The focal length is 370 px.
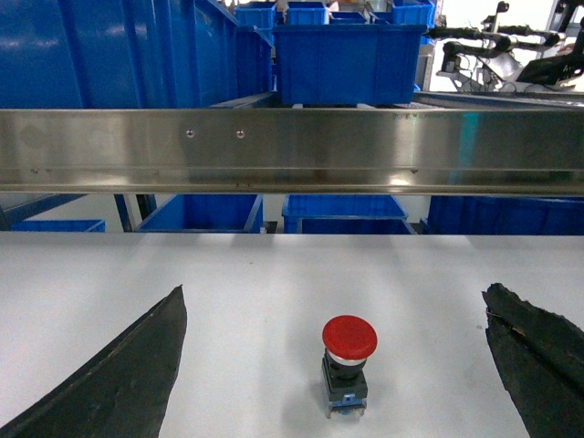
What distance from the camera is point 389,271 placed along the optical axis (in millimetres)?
436

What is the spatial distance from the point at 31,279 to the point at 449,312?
1.543 feet

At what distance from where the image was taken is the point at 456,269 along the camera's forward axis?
0.441 m

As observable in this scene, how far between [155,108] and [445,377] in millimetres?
407

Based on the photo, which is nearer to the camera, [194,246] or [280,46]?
[194,246]

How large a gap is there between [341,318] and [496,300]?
184 millimetres

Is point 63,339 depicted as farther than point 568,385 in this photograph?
Yes

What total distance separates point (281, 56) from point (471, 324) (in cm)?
69.6

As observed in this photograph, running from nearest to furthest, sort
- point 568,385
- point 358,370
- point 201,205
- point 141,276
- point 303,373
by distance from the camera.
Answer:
1. point 568,385
2. point 358,370
3. point 303,373
4. point 141,276
5. point 201,205

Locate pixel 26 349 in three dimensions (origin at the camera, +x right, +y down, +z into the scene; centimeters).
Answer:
(-25.4, 11.3, 34.0)

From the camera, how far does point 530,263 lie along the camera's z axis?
45.4 centimetres

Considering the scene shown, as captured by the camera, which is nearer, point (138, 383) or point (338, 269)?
point (138, 383)

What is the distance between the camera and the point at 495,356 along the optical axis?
98 mm

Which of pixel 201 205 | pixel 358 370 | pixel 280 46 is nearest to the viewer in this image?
pixel 358 370

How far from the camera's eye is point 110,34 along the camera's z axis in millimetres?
384

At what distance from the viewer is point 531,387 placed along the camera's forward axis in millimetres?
82

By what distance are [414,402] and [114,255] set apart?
386 mm

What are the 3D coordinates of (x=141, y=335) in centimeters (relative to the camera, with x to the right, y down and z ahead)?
(-3.5, 2.4, 8.1)

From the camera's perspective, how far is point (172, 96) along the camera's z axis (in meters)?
0.423

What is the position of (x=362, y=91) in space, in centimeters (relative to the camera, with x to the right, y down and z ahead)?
(14.5, -31.8, 86.2)

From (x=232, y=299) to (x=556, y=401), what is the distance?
0.346 meters

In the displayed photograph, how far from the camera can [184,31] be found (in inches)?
18.50

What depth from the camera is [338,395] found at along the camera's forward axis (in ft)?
0.873
